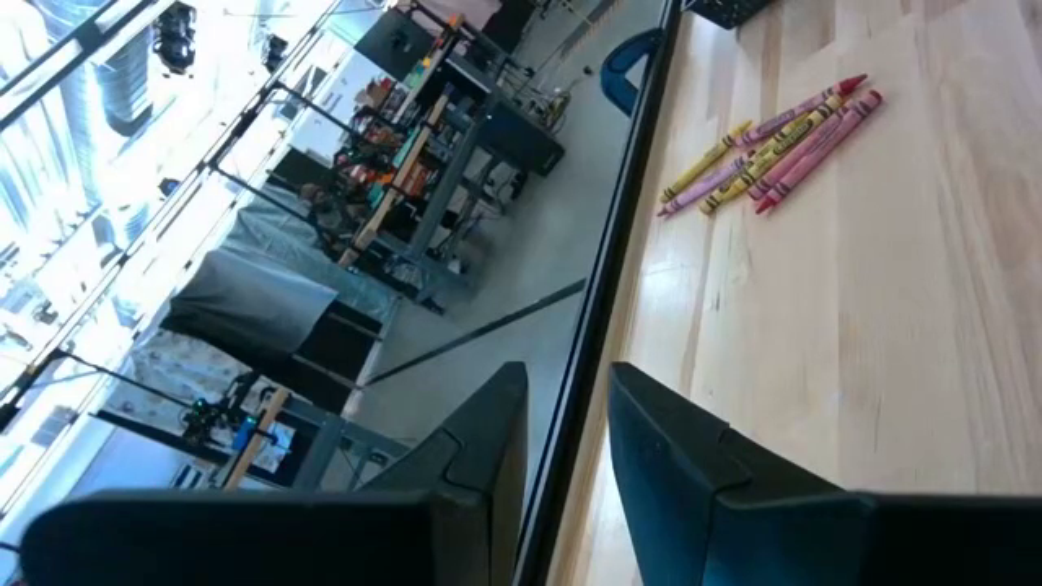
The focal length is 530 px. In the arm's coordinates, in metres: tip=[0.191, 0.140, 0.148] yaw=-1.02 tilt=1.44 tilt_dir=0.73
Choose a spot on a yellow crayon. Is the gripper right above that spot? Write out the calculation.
Yellow crayon: pixel (798, 129)
Going straight down, the gripper lands: below the image
Error right in the image: about 0.087 m
Error up in the image: about 0.269 m
Image right, in the arm's axes = (cos(yaw), sin(yaw)) = (cos(-1.02), sin(-1.02)) = (0.523, -0.852)
Image up, in the arm's axes = (-sin(yaw), cos(yaw)) = (0.852, 0.523)
Move = error right * image right + error up * image up = 0.087 * (0.523, -0.852) + 0.269 * (0.852, 0.523) = (0.275, 0.067) m
Target = tip + move = (0.191, 0.140) + (0.275, 0.067) = (0.466, 0.207) m
Length of the move = sqrt(0.275^2 + 0.067^2) = 0.283 m
Lined up (within 0.02 m)? 0.283 >= 0.02, so no
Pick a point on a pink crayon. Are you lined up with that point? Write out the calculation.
Pink crayon: pixel (710, 181)
Going straight down, the gripper lands: below the image
Error right in the image: about 0.023 m
Error up in the image: about 0.309 m
Image right, in the arm's axes = (cos(yaw), sin(yaw)) = (cos(-1.02), sin(-1.02)) = (0.523, -0.852)
Image up, in the arm's axes = (-sin(yaw), cos(yaw)) = (0.852, 0.523)
Move = error right * image right + error up * image up = 0.023 * (0.523, -0.852) + 0.309 * (0.852, 0.523) = (0.275, 0.142) m
Target = tip + move = (0.191, 0.140) + (0.275, 0.142) = (0.466, 0.282) m
Length of the move = sqrt(0.275^2 + 0.142^2) = 0.309 m
Lined up (within 0.02 m)? 0.309 >= 0.02, so no
